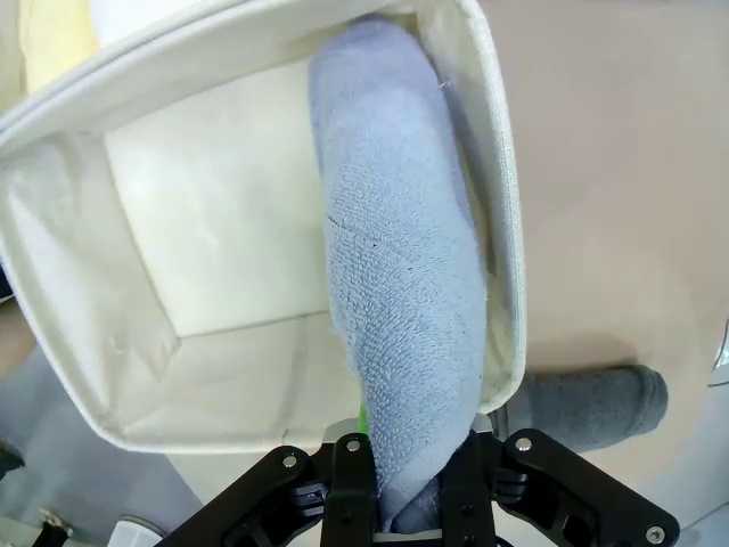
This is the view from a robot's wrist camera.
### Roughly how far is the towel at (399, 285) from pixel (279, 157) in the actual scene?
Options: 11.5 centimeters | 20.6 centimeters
20.6 centimeters

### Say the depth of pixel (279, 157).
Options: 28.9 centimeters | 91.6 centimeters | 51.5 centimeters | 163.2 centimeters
28.9 centimeters

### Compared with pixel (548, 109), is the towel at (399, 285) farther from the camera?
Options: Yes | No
No

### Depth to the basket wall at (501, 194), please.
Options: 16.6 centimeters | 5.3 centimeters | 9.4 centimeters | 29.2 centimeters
16.6 centimeters

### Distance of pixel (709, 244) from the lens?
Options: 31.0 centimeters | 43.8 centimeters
31.0 centimeters

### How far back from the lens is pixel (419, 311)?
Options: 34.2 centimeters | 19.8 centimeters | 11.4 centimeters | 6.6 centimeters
11.4 centimeters

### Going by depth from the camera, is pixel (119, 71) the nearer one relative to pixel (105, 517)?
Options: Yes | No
Yes

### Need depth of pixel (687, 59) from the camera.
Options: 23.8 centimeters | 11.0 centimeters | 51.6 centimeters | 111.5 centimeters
23.8 centimeters

